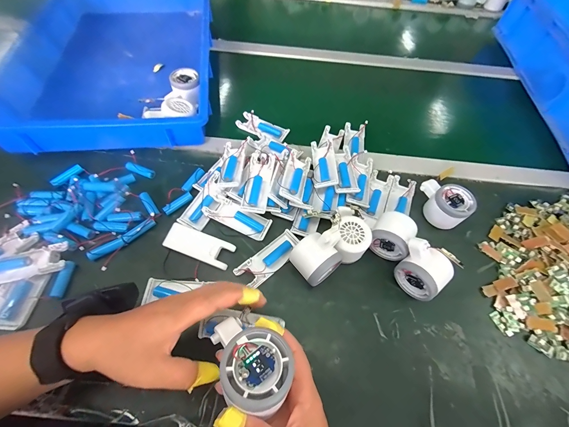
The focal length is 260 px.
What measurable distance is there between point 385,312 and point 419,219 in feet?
0.576

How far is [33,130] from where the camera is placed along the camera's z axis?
1.353 feet

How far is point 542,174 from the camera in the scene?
49.6cm

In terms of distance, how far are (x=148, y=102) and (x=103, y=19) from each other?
1.274ft

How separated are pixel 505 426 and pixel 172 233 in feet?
1.596

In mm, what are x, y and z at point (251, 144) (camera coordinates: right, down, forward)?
(-61, -130, 491)

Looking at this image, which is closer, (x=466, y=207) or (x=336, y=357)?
(x=336, y=357)

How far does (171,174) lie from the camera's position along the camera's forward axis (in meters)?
0.472

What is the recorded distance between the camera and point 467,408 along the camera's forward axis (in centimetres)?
31.3

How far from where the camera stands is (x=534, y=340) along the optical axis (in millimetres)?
352

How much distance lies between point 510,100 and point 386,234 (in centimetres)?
62.4

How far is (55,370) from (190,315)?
4.64 inches

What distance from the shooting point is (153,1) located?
71.6 centimetres

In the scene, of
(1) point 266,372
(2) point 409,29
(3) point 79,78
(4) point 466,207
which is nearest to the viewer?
(1) point 266,372

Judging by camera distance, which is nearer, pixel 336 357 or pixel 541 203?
pixel 336 357

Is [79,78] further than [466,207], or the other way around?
[79,78]

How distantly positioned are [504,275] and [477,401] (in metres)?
0.183

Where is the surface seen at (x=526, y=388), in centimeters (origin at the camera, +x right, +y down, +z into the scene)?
(30.0, 21.7, 32.5)

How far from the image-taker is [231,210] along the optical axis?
428 mm

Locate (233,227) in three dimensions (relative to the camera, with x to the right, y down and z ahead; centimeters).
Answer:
(-8.0, 2.2, 41.5)

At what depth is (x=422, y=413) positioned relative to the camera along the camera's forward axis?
31.1 cm

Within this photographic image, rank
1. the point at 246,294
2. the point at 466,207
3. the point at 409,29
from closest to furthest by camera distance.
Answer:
1. the point at 246,294
2. the point at 466,207
3. the point at 409,29

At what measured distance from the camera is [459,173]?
0.500 meters
